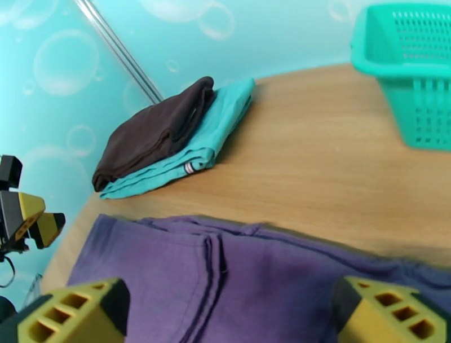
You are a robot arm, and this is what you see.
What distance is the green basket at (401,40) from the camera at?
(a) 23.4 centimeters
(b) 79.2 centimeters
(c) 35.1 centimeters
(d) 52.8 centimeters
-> a
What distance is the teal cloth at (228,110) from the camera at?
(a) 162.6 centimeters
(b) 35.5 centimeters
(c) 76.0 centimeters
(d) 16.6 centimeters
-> b
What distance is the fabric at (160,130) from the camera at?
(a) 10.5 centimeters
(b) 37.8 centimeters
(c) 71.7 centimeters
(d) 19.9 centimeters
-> b
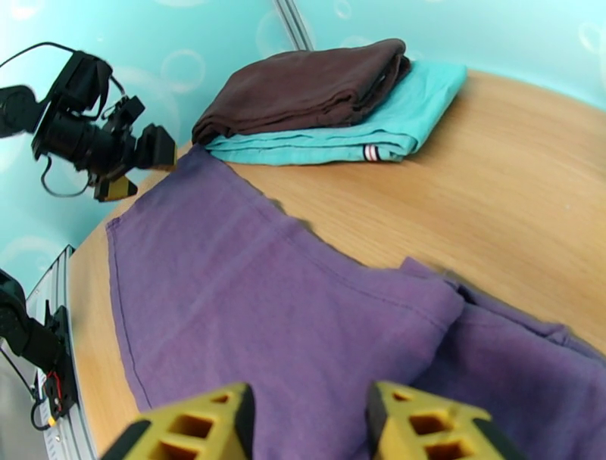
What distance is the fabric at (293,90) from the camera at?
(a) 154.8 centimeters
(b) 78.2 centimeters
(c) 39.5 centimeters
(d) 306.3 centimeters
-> c
